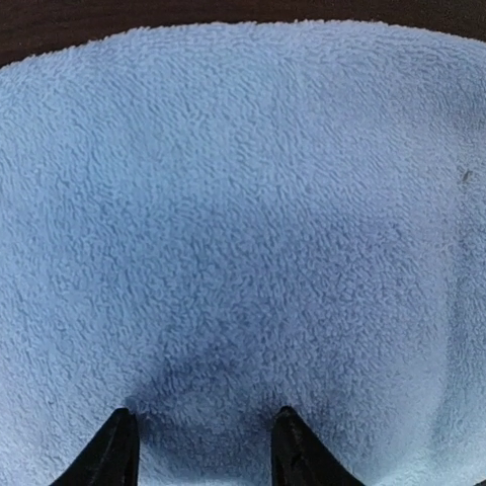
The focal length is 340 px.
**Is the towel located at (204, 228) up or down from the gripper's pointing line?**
up

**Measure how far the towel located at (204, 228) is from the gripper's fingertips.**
2.3 in

